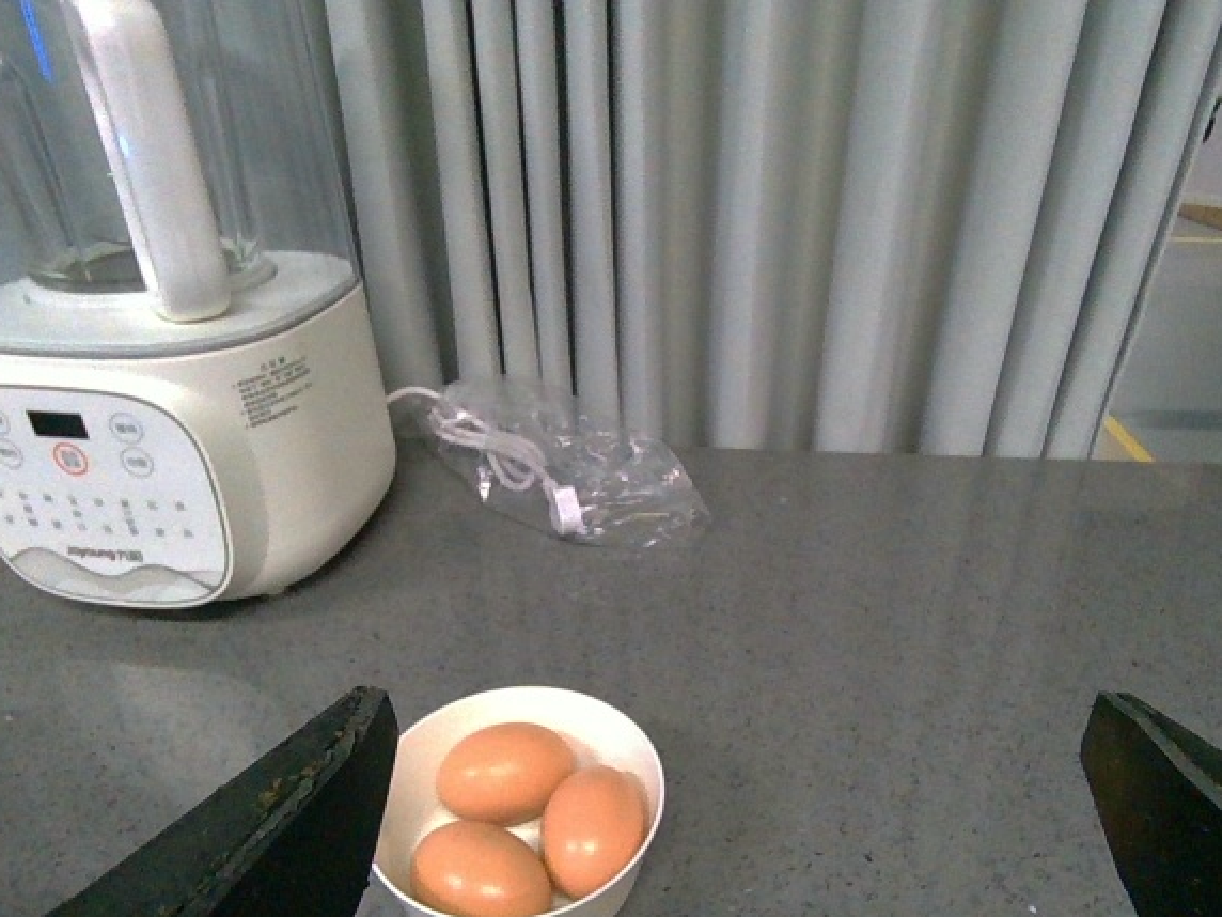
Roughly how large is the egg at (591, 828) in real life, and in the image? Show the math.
Real size ≈ 5.1 cm
Opposite edges: (561, 889), (620, 772)
Apparent size = sqrt((620 - 561)^2 + (889 - 772)^2) = 131 px
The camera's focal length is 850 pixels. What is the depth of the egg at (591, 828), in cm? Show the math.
Distance from the camera = focal length * real size / apparent size = 850 * 5.1 / 131 = 33.1 cm
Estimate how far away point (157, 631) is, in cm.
50.2
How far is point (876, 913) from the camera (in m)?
0.34
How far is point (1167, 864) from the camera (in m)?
0.09
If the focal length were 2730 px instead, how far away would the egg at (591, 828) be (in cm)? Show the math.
Distance from the camera = focal length * real size / apparent size = 2730 * 5.1 / 131 = 106.3 cm
